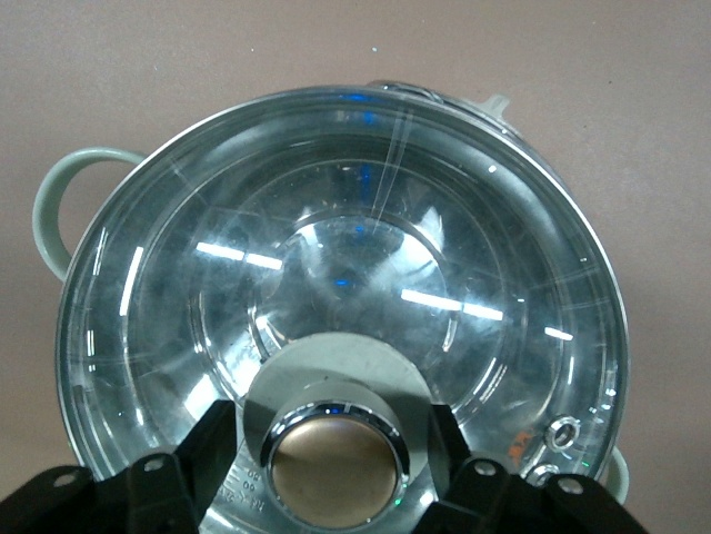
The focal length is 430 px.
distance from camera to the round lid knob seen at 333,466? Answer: 12.7 cm.
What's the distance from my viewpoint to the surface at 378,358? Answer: 14.5 cm.
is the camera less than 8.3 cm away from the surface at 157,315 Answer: No.
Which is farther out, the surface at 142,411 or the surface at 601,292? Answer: The surface at 142,411.
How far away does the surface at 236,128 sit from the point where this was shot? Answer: 16.1 cm.
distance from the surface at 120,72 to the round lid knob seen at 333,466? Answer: 29.4 cm.
